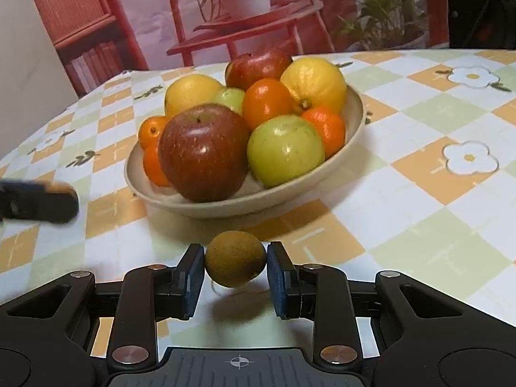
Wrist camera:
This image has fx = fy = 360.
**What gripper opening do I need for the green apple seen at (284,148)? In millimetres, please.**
I'd estimate 45 millimetres.

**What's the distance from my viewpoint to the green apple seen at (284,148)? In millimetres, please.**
Close to 198 millimetres.

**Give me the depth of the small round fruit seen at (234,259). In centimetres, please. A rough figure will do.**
Looks like 14 centimetres.

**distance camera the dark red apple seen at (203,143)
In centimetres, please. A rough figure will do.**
21 centimetres.

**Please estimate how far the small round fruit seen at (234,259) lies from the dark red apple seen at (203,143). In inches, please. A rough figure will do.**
Around 4 inches.

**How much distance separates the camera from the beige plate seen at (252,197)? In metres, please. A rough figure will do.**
About 0.20 metres.

